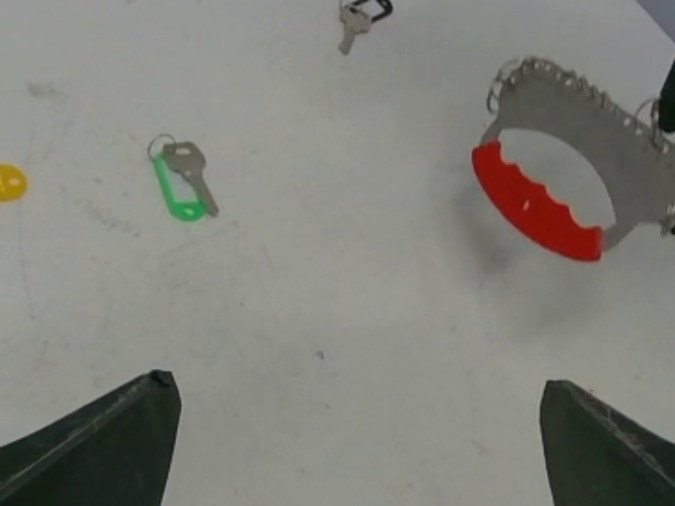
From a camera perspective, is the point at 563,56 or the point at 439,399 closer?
the point at 439,399

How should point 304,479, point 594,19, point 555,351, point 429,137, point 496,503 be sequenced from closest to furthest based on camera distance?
point 304,479 → point 496,503 → point 555,351 → point 429,137 → point 594,19

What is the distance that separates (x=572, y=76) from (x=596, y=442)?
35.1cm

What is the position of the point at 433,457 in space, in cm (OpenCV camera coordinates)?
(5.4, 11.5, 40.1)

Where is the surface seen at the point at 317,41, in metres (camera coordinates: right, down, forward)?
(-0.014, -0.155, 0.549)

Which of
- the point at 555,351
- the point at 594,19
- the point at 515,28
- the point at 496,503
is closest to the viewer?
the point at 496,503

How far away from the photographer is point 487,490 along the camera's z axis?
401 millimetres

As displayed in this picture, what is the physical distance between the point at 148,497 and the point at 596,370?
40.6 centimetres

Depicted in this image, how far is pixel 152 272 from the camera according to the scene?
400 millimetres

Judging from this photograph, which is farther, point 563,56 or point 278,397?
point 563,56

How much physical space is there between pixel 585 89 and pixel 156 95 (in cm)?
25.9

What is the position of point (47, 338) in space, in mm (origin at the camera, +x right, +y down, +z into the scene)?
(-142, 42, 361)

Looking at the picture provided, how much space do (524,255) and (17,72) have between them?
0.34m

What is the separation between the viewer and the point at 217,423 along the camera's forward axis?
367 millimetres

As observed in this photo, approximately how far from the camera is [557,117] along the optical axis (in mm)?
426

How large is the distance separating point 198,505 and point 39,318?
12.1 centimetres

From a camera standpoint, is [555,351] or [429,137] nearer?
[555,351]

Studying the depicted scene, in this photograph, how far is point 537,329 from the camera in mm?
479

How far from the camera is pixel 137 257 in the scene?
1.318 ft

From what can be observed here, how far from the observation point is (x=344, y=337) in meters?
0.42

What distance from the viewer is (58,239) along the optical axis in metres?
0.39

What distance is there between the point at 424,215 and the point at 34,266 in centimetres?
24.6

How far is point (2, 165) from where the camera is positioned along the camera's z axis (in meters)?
0.40
